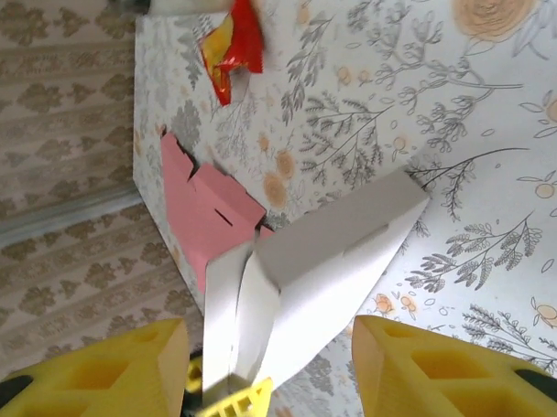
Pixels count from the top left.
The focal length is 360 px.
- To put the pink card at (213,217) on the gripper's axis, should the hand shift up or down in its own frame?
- Down.
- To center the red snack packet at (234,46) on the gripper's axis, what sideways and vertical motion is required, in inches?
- Left: 1.1 inches and up: 2.4 inches.
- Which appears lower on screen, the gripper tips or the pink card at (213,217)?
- The gripper tips.
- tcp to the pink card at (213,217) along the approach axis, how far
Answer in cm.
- 37.5 centimeters.
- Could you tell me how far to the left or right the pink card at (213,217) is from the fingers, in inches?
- Left: 2.8 inches.
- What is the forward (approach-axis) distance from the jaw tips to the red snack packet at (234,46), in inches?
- 10.8 inches.
